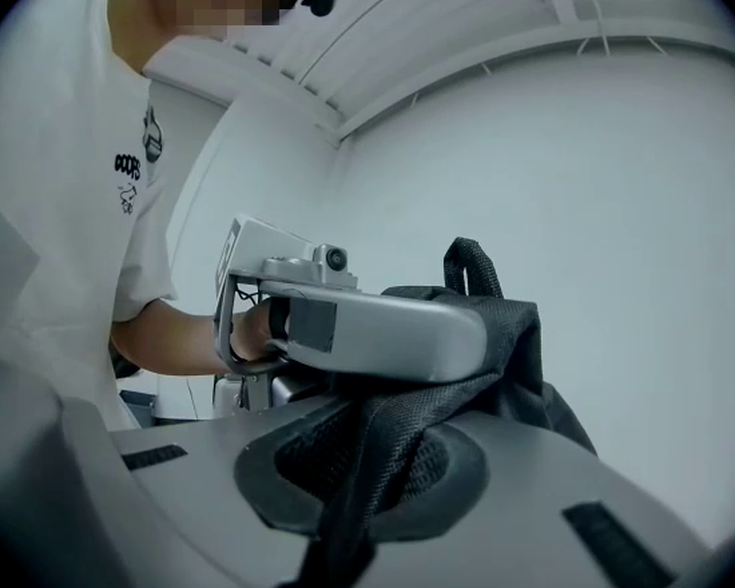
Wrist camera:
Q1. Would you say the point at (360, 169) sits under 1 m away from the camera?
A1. no

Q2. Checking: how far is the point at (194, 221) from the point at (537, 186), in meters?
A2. approx. 2.100 m

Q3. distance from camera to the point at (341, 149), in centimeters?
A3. approx. 194.4 cm

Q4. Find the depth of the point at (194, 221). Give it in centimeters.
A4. approx. 118.4 cm

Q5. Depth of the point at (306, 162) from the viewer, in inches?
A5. approx. 68.1 in

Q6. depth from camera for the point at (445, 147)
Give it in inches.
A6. approx. 42.6 in

